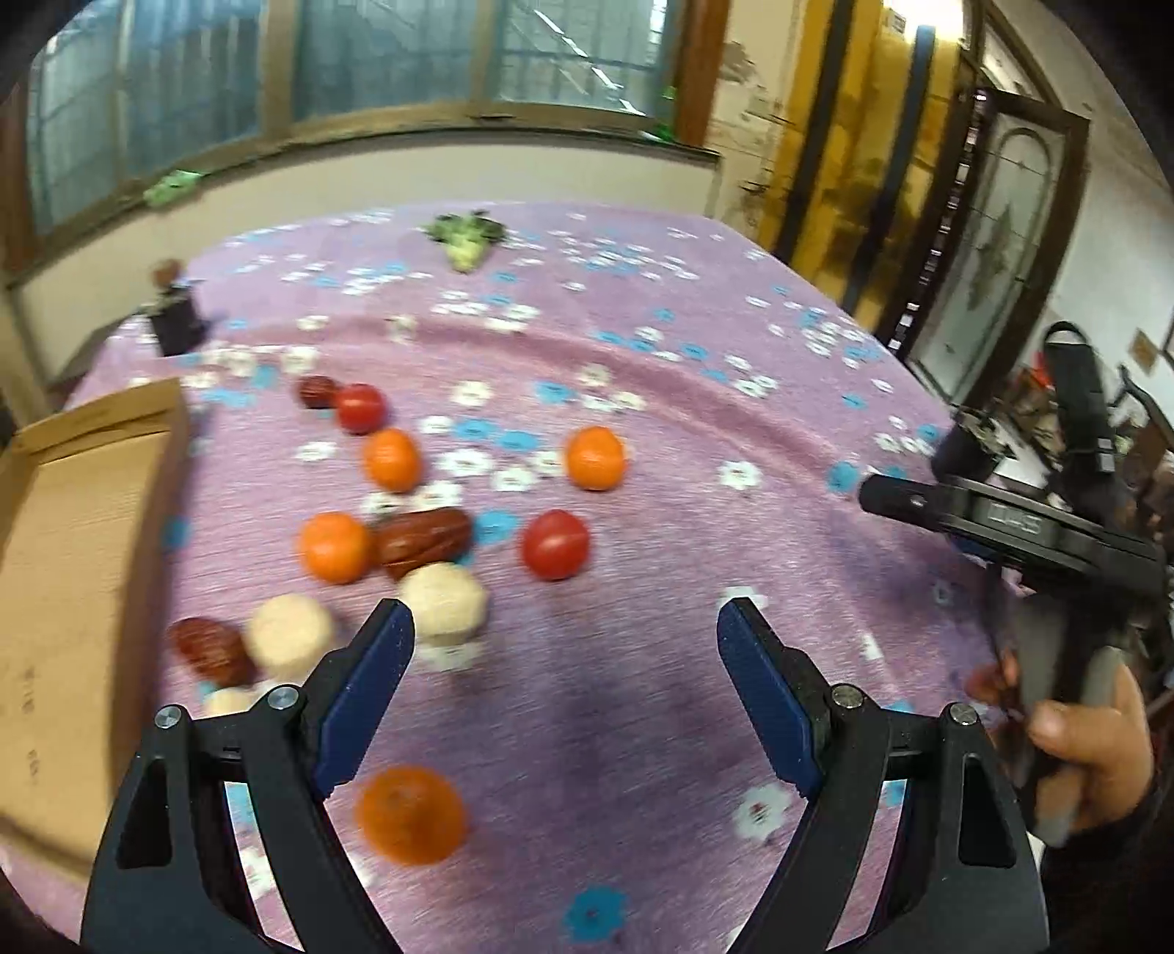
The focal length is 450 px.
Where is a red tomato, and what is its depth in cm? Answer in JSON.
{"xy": [556, 541], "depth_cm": 18.7}
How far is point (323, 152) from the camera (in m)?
0.886
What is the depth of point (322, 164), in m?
0.912
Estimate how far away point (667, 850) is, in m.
0.121
